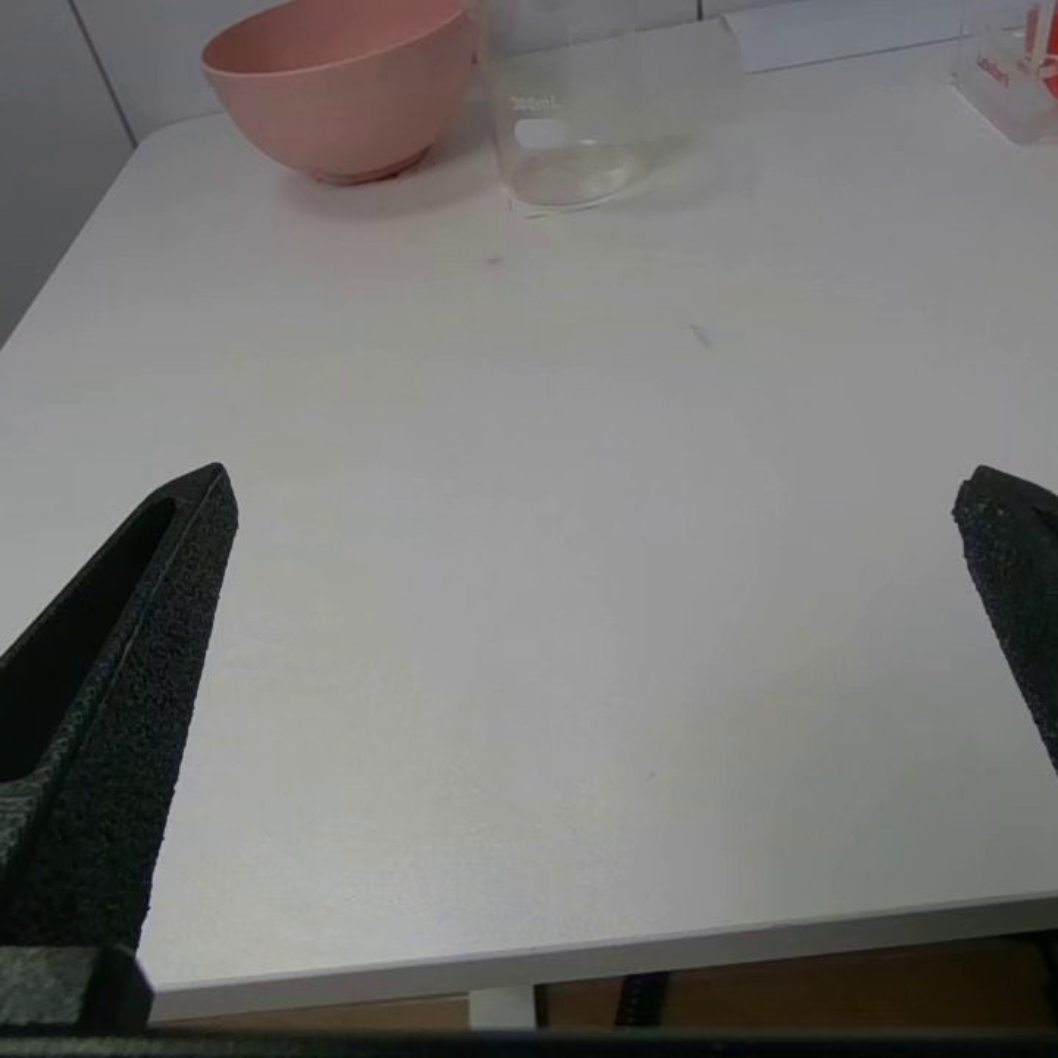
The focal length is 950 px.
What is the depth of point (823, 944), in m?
0.209
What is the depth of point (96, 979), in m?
0.061
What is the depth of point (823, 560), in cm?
27.4
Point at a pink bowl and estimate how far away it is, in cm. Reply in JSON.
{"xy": [335, 75], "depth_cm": 44.4}
